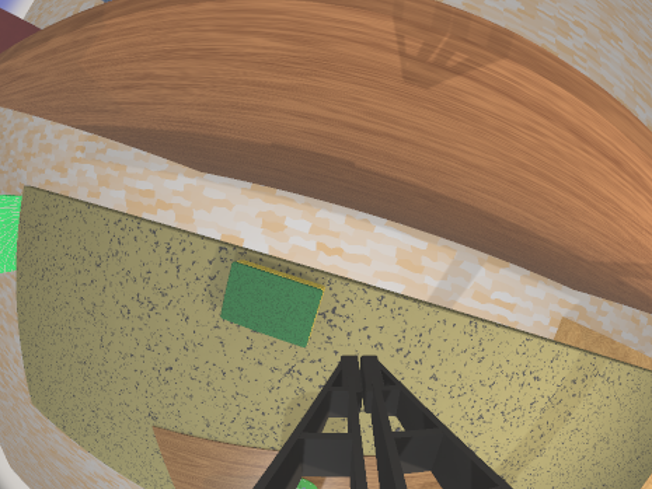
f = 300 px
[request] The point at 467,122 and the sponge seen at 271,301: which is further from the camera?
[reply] The sponge seen at 271,301 is more distant.
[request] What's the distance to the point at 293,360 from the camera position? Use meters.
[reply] Roughly 0.354 meters from the viewpoint.
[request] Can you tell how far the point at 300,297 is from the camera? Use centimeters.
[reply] 32.0 centimeters, roughly.
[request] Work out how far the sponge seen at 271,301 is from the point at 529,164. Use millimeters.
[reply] Straight line: 290 millimeters.
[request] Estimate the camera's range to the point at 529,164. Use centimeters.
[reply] The depth is 19.4 centimeters.
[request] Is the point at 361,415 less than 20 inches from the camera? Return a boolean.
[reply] true
